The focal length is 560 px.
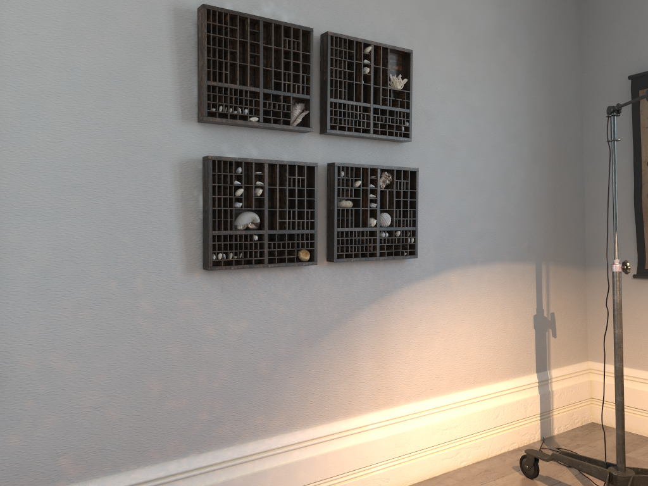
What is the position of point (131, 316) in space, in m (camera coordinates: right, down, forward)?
(-0.66, 0.27, 1.93)

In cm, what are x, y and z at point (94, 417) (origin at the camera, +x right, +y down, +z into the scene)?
(-76, 59, 186)

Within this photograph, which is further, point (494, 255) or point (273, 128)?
point (494, 255)

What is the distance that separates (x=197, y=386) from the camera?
6.74 ft

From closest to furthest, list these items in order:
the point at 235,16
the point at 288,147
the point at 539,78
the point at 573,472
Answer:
1. the point at 235,16
2. the point at 288,147
3. the point at 573,472
4. the point at 539,78

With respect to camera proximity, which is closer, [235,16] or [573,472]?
[235,16]

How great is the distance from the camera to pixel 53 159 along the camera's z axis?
1.80 m

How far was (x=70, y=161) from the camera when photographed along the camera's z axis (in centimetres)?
183

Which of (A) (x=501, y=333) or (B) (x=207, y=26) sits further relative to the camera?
(A) (x=501, y=333)

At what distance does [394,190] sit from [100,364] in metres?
1.38

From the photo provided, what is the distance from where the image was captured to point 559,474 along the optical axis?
104 inches

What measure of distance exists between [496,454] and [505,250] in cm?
106

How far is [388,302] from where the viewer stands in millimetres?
2561

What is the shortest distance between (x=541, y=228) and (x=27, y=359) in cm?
263

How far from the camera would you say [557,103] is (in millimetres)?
3283

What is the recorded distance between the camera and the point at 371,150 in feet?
8.25

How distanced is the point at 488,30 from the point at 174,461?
100.0 inches

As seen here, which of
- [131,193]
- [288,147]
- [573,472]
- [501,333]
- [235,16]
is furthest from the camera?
[501,333]

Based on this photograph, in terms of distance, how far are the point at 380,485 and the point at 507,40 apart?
7.74ft

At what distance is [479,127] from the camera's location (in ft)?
9.55

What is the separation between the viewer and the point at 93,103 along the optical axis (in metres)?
1.87

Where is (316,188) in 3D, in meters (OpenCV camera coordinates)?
(-0.03, -0.21, 2.26)

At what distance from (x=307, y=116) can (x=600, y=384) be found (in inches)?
94.9
